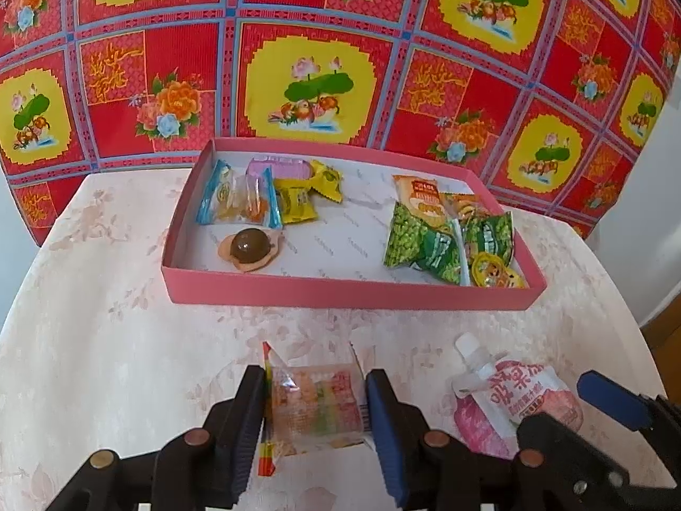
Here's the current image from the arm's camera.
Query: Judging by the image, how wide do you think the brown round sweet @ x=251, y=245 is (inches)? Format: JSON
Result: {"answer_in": 1.1}
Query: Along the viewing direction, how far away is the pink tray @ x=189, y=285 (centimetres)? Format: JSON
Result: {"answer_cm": 17.9}
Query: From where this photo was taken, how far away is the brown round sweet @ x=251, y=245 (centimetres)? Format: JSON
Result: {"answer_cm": 21.3}
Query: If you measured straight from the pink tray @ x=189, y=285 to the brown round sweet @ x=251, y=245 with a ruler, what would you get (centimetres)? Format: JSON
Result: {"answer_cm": 5.4}
